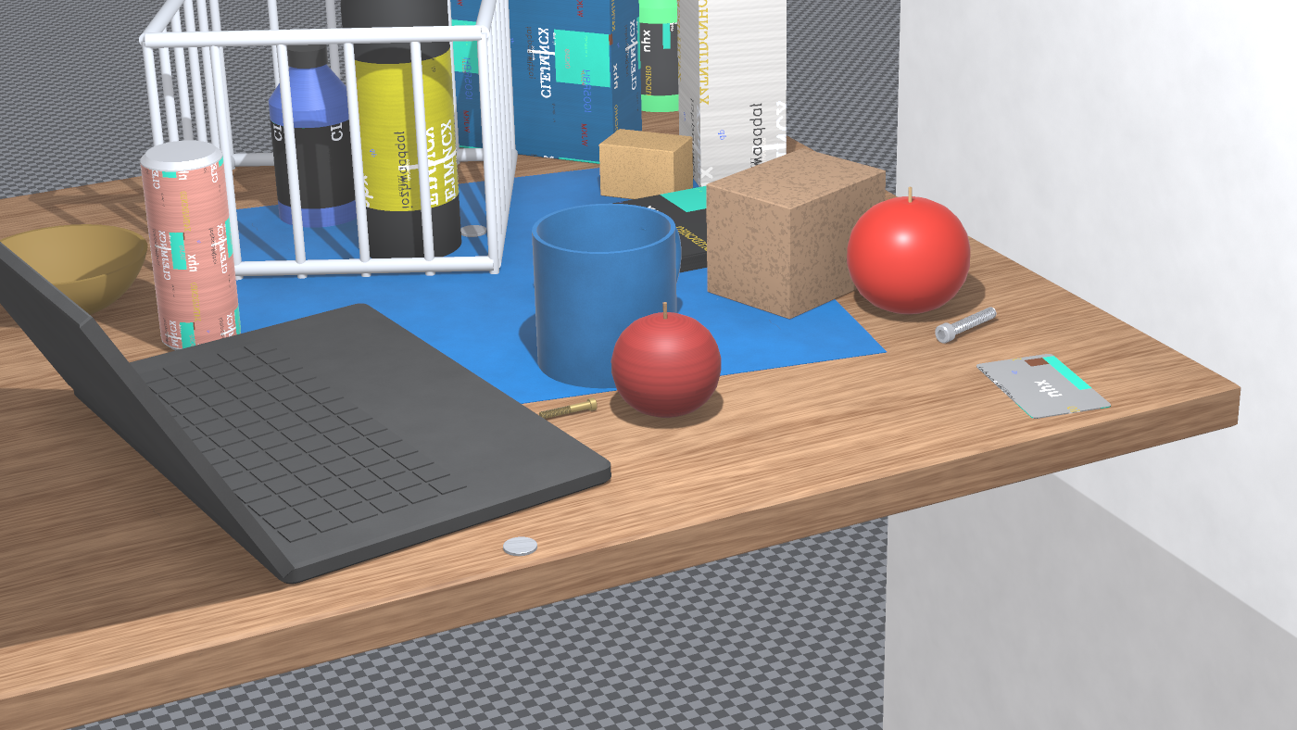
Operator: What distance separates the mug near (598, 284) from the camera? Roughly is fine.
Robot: about 1.4 m
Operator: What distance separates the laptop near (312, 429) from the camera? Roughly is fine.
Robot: about 1.4 m
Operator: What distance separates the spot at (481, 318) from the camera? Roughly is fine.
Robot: about 1.5 m
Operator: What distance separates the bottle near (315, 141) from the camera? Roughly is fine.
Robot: about 1.7 m
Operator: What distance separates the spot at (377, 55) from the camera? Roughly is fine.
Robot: about 1.6 m
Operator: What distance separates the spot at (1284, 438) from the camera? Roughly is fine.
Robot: about 1.7 m
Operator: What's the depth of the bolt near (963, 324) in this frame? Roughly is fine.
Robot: about 1.5 m
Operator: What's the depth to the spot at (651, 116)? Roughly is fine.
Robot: about 1.9 m
